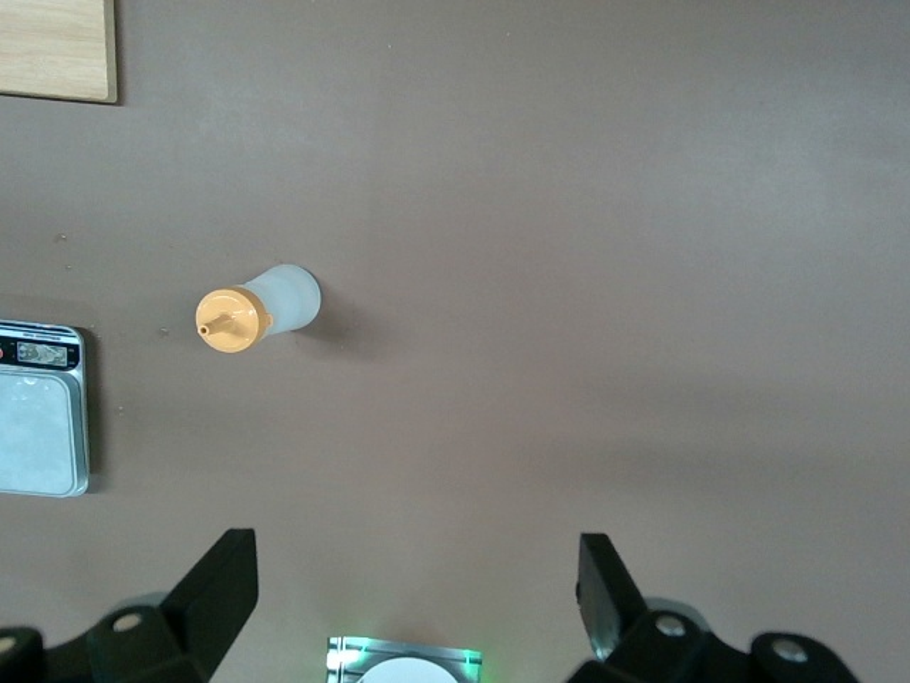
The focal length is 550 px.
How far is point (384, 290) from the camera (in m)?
0.60
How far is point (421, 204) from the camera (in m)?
0.58
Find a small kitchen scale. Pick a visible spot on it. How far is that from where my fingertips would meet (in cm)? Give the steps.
Where the fingertips would meet: at (422, 544), depth ≈ 16.4 cm
Small kitchen scale: at (43, 356), depth ≈ 60.6 cm
Ahead = object depth − fingertip depth = 60.6 − 16.4 = 44.2 cm
Right of the fingertips ≈ -45.2 cm
Down from the fingertips ≈ -4.6 cm
Straight-line distance = √(ahead² + right² + down²) = √(44.2² + (-45.2)² + (-4.6)²) = 63.4 cm
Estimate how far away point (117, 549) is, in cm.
67.9
